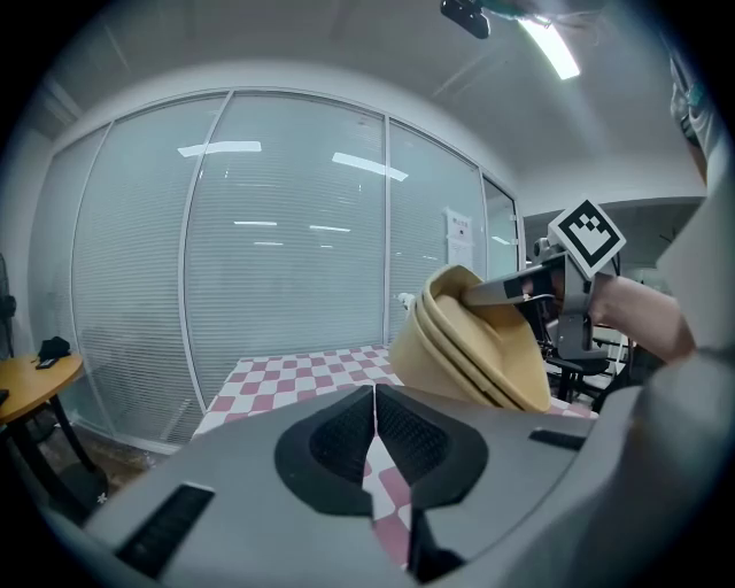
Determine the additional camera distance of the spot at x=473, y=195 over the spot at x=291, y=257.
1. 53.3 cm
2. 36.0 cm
1
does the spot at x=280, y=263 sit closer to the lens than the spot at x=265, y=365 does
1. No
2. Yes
1
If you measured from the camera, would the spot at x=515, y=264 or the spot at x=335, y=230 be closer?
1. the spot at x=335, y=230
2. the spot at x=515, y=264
1
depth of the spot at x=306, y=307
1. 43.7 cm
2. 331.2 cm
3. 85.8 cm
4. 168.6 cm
3
